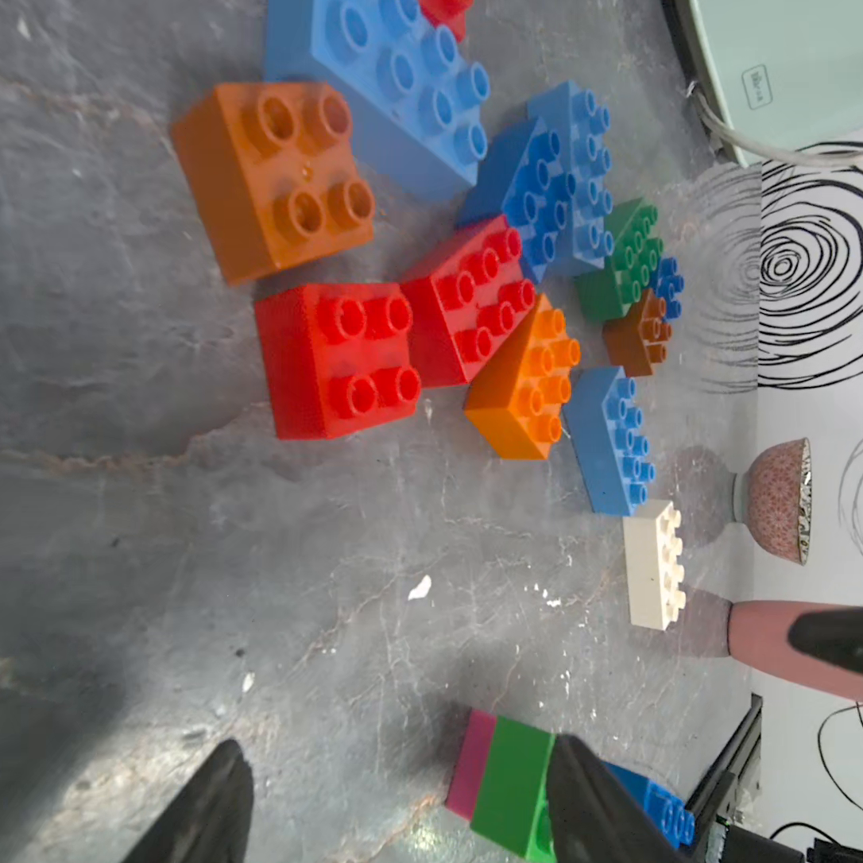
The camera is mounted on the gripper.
> Work out how much the end effector should move sideways and vertically to point at the green brick at (510,819).
35 millimetres to the right / 78 millimetres down.
> How much space is there between your fingertips and the blue brick at (601,416)?
185 millimetres.
> Could you estimate how far the orange brick at (283,194) is from the fingertips of the gripper?
103 millimetres.
> For this image, determine the depth of the green brick at (510,819).
162 millimetres.
